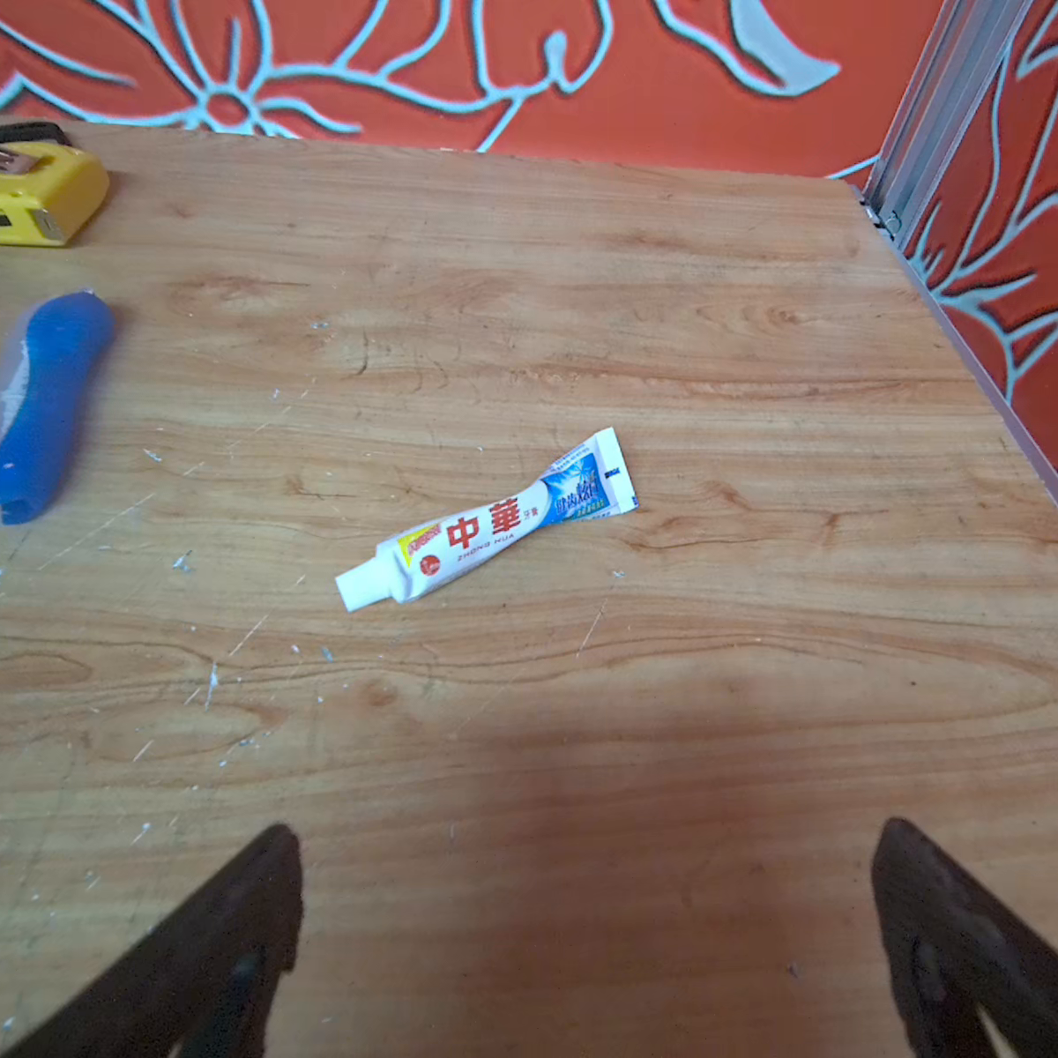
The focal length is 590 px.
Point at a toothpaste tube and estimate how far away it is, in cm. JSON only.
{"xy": [581, 490], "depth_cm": 20.5}
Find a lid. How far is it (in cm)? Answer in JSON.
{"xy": [363, 585], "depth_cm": 17.8}
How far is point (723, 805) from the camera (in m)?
0.164
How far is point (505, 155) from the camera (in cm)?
39.0
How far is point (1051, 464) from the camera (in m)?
0.322
